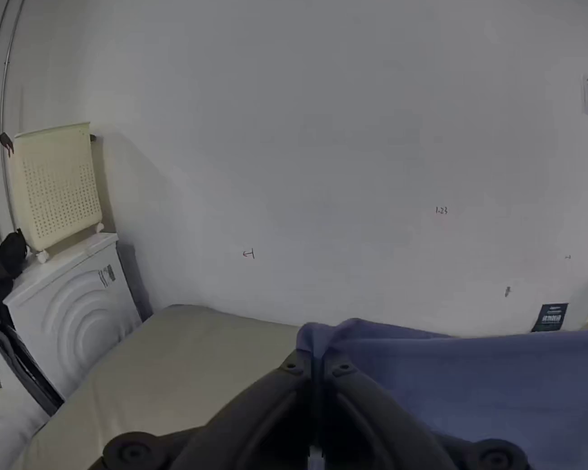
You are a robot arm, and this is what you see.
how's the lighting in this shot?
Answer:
It's fairly dim and flat, with the wall looking grey.
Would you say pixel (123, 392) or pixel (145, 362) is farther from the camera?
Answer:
Pixel (145, 362)
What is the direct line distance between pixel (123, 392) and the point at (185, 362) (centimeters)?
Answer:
About 24 centimeters
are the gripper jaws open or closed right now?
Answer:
closed, pinching the fabric
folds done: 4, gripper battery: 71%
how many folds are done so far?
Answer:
4 folds are done so far.
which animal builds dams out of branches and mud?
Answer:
Beavers build dams out of branches and mud.
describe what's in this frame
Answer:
A dark two-jaw gripper holds up a piece of blue fabric over a beige surface, with a plain wall behind and a white appliance with a cream perforated basket on it at the left.
